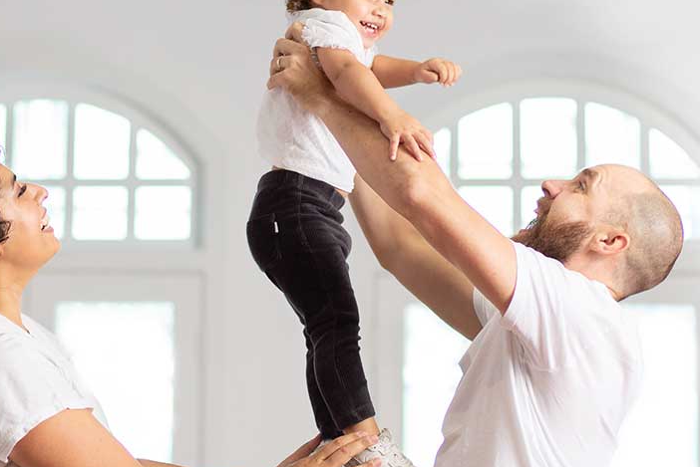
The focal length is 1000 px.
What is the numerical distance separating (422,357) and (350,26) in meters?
2.20

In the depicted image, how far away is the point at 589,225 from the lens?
190 centimetres

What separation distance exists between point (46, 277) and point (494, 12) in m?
2.01

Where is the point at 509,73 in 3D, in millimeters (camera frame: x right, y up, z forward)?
(611, 618, 3892)

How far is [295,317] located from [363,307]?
0.26 meters

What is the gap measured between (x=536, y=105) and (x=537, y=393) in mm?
2419

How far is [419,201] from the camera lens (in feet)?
5.20

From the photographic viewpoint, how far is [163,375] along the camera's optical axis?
390 cm

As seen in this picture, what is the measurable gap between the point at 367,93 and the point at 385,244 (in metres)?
0.59

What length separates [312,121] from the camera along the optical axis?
6.25ft

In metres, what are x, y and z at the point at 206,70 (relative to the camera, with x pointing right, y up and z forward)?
(-0.55, 0.63, 3.83)

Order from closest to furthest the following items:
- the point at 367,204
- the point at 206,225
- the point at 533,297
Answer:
the point at 533,297
the point at 367,204
the point at 206,225

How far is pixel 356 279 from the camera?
12.3ft

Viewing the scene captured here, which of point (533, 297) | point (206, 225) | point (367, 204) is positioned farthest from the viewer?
point (206, 225)

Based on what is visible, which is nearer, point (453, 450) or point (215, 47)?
point (453, 450)

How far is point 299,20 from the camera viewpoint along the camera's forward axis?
1.89m

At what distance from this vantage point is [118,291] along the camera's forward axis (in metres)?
3.90

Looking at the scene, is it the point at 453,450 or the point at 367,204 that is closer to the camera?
the point at 453,450

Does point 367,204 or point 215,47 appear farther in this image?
point 215,47

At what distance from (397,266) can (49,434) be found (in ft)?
3.00

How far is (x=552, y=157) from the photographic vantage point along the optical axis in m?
3.98

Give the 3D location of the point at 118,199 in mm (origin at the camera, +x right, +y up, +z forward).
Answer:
(-940, 138, 4015)

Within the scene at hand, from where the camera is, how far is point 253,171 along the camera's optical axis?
12.4ft
